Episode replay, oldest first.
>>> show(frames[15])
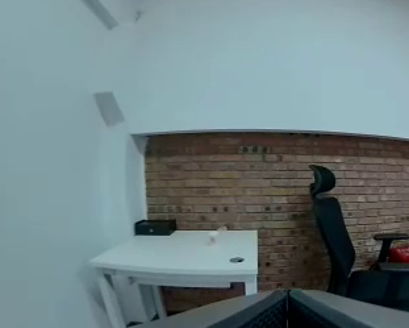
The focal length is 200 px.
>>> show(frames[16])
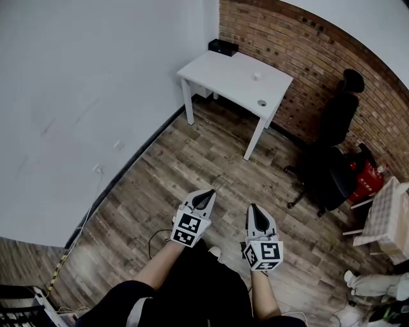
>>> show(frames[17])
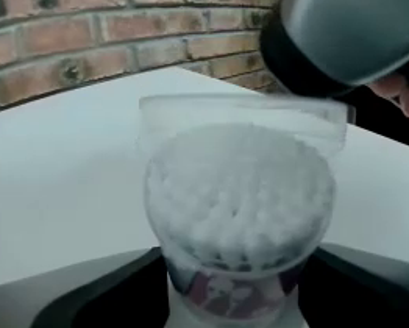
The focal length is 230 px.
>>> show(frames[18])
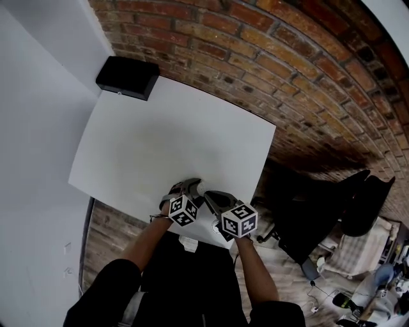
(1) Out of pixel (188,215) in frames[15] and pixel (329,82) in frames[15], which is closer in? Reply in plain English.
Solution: Pixel (329,82) in frames[15] sits closer.
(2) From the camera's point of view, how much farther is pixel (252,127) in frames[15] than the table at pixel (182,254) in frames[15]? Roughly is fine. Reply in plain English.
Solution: Close to 261mm.
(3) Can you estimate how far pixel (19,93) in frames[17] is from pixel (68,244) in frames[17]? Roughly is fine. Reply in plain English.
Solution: About 307mm, straight-line.
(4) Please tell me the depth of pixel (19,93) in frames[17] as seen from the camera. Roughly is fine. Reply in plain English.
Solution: The camera is 306mm from pixel (19,93) in frames[17].
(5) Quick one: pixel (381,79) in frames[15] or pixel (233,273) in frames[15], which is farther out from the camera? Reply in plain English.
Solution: pixel (381,79) in frames[15]
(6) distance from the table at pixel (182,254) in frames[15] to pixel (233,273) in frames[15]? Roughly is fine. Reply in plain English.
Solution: About 312mm apart.
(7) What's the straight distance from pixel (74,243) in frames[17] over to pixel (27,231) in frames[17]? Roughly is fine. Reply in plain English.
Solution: About 38mm apart.
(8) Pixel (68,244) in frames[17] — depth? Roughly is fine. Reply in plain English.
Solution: 131mm or so.
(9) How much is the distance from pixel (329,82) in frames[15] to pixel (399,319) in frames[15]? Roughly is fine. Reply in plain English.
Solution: approx 1428mm
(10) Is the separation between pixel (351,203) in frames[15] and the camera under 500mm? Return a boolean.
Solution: false
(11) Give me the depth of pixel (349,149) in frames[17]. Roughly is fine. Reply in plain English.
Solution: 197mm, roughly.
